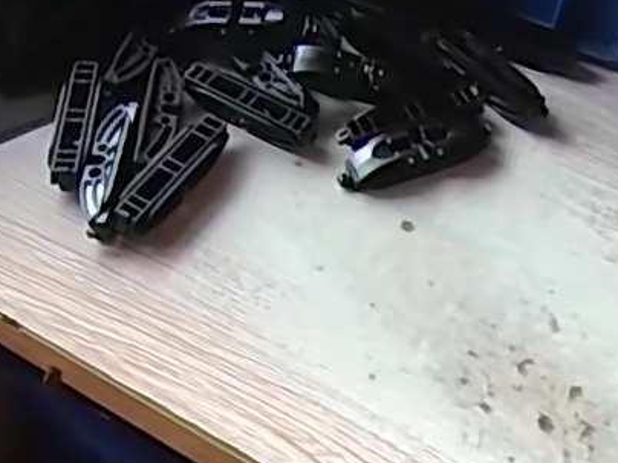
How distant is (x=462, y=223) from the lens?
430 mm

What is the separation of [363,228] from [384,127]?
55 mm

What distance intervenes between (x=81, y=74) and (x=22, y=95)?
39 mm

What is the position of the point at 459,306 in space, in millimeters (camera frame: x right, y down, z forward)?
(69, 34, 404)

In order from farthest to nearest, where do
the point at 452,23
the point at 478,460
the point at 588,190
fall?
the point at 452,23 > the point at 588,190 > the point at 478,460

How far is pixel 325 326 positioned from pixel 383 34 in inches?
6.98

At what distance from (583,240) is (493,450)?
12.0 centimetres

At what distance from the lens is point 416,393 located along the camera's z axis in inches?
14.91

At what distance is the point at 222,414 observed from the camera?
37.1 cm

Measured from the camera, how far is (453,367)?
386 millimetres

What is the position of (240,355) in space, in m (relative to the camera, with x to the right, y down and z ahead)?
(-0.030, 0.055, 0.387)

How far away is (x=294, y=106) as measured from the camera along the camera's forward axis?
1.485 ft

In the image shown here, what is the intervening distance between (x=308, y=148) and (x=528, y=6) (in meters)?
0.15

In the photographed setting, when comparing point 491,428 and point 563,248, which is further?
point 563,248

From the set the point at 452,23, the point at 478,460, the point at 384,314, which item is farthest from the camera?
the point at 452,23

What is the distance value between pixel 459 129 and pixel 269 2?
123 mm

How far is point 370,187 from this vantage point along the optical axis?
1.440 ft

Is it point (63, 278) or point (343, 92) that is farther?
point (343, 92)

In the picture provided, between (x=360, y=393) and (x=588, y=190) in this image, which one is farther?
(x=588, y=190)

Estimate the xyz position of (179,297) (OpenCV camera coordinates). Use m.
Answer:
(-0.060, 0.030, 0.401)

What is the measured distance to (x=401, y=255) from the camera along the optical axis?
0.42m

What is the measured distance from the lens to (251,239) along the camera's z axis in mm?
426

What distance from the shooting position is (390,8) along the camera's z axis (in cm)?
48.5
